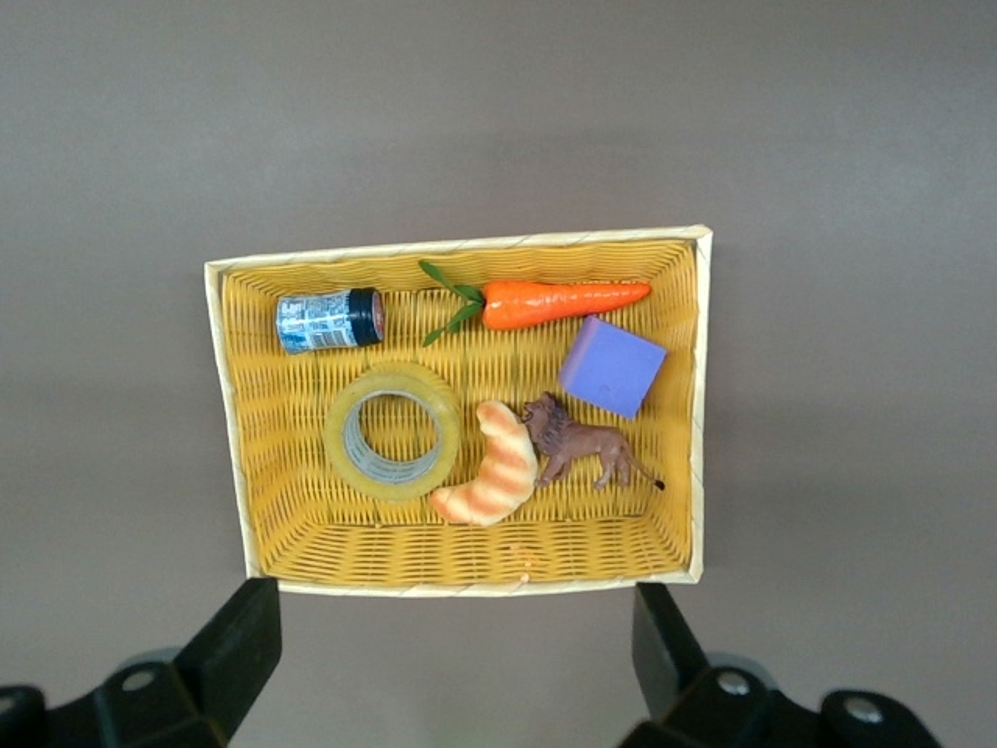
Which side of the frame should the tape seen at column 382, row 479 be slid toward to align with the gripper?
right
For the gripper to line itself up with the yellow basket seen at column 317, row 536, does it need to move left or right?
left
Picture the gripper moving 0.3 metres forward the way it points: would its fingertips end up past the yellow basket seen at column 317, row 536? Answer yes or no.
no
